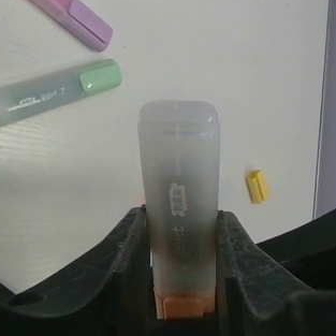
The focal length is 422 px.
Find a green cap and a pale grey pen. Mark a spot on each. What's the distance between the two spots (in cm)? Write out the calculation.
Green cap: at (101, 76), depth ≈ 33.2 cm
Pale grey pen: at (178, 166), depth ≈ 11.9 cm
Offset in the image plane ≈ 10.3 cm
Depth offset = 33.2 - 11.9 = 21.3 cm
Straight-line distance = √(offset in the image plane² + depth offset²) = √(10.3² + 21.3²) = 23.7 cm
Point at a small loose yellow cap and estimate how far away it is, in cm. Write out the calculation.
Location: (257, 187)
Edges: (253, 169), (261, 202)
Size in pixels = √((261 - 253)² + (202 - 169)²) = 34 px
True size ≈ 4.3 cm
Distance = focal length × true size / size in pixels = 422 × 4.3 / 34 = 53.4 cm
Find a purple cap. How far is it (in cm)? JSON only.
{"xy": [88, 26], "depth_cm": 32.0}
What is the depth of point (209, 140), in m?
0.116
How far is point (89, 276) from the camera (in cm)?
8.7
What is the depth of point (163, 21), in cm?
40.4
